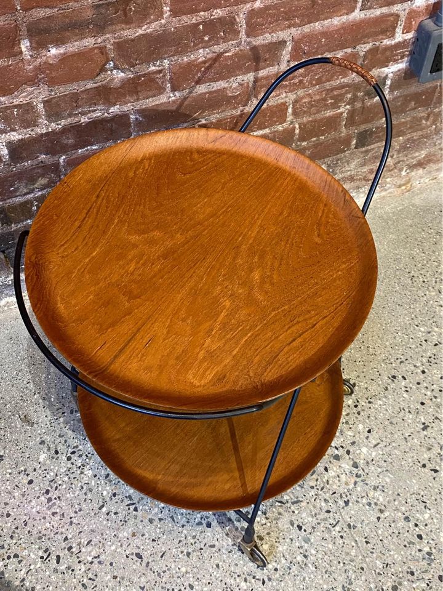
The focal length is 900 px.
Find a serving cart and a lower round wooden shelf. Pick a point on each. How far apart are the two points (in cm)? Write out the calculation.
Serving cart: pixel (202, 308), depth ~ 122.3 cm
Lower round wooden shelf: pixel (215, 447), depth ~ 145.2 cm
Offset in the image plane ~ 22.8 cm
Depth offset = 145.2 - 122.3 = 22.9 cm
Distance = sqrt(offset in the image plane**2 + depth offset**2) = sqrt(22.8**2 + 22.9**2) = 32.3 cm
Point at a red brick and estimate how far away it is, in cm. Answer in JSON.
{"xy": [69, 138], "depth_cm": 150.6}
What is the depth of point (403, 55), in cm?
169.6
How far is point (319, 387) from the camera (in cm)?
154.1
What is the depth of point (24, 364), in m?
1.668
